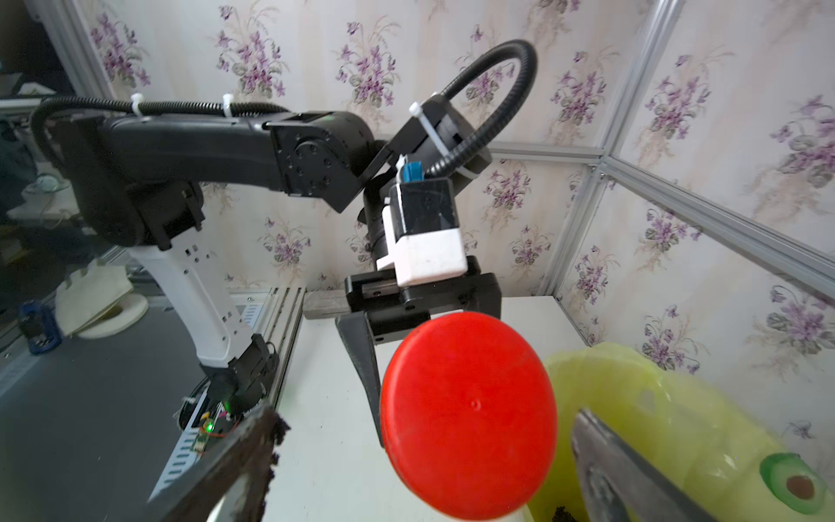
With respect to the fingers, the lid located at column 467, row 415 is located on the right.
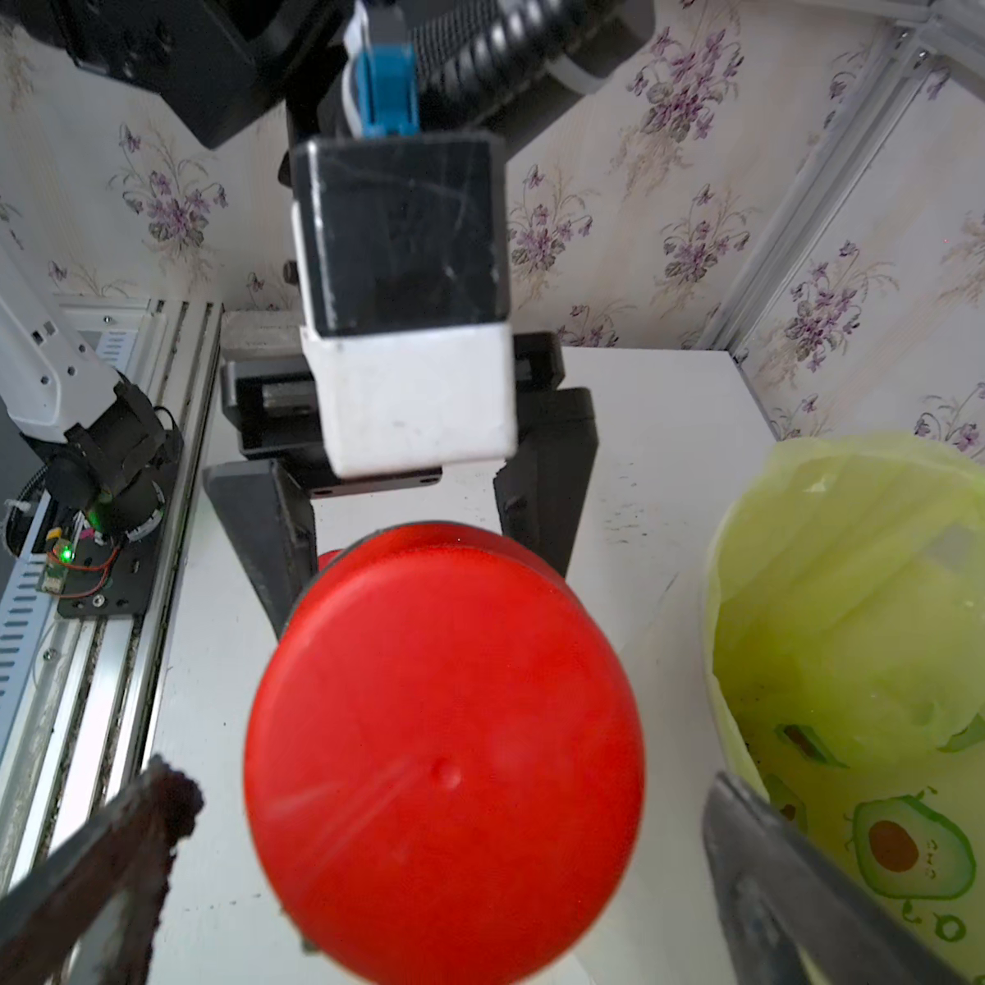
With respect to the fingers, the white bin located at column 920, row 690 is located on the right.
